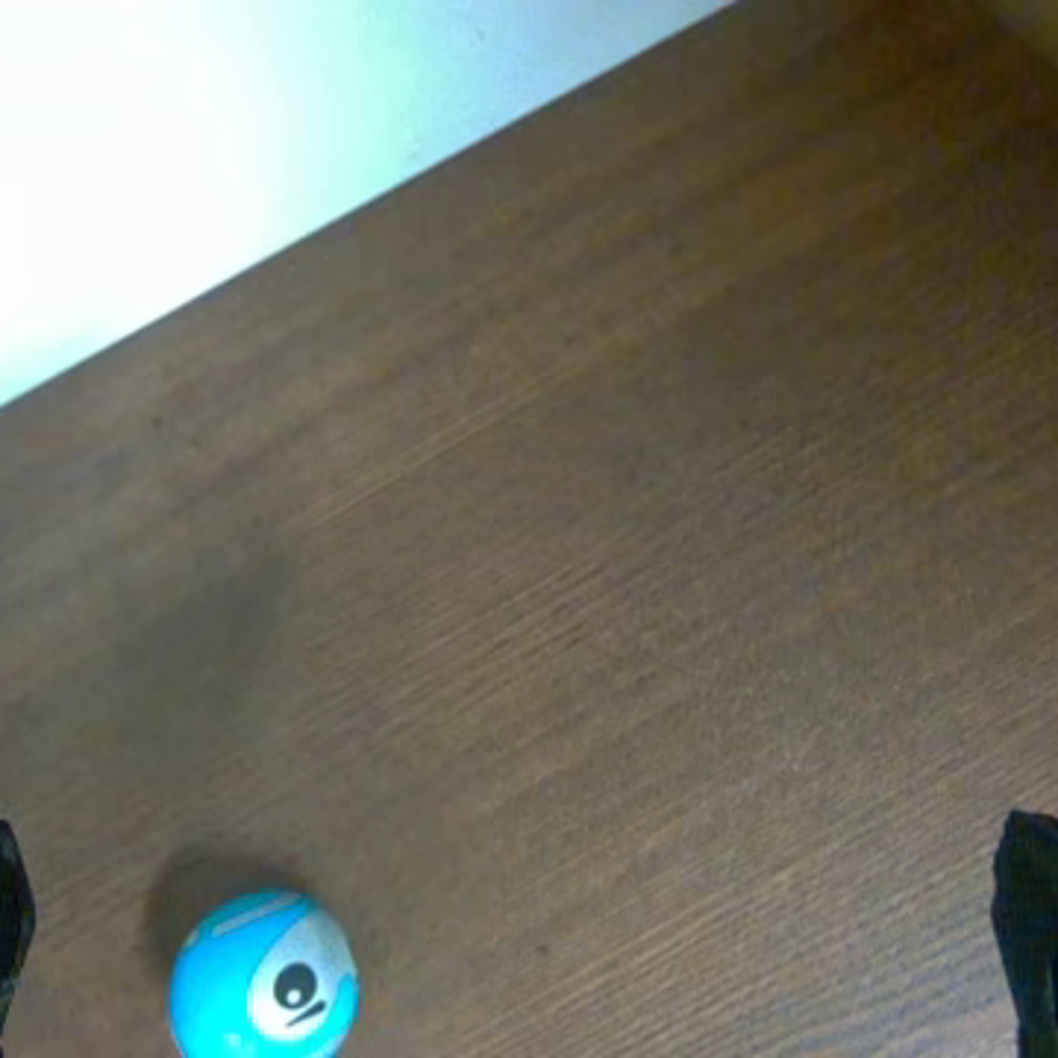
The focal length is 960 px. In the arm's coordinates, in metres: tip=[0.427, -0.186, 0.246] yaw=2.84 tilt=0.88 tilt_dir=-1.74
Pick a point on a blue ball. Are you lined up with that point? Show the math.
Blue ball: at (268, 994)
Going straight down, the gripper lands at: (607, 943)
Gap right in the image ~ -0.098 m
Gap up in the image ~ -0.016 m
Image right, in the arm's axes = (cos(yaw), sin(yaw)) = (cos(2.84), sin(2.84)) = (-0.955, 0.297)
Image up, in the arm's axes = (-sin(yaw), cos(yaw)) = (-0.297, -0.955)
Move = gap right * image right + gap up * image up = -0.098 * (-0.955, 0.297) + (-0.016) * (-0.297, -0.955) = (0.098, -0.014) m
New position = tip + move = (0.427, -0.186) + (0.098, -0.014) = (0.525, -0.200) m
Distance to move = sqrt(0.098**2 + (-0.014)**2) = 0.099 m
Lined up (within 0.02 m)? 0.099 >= 0.02, so no
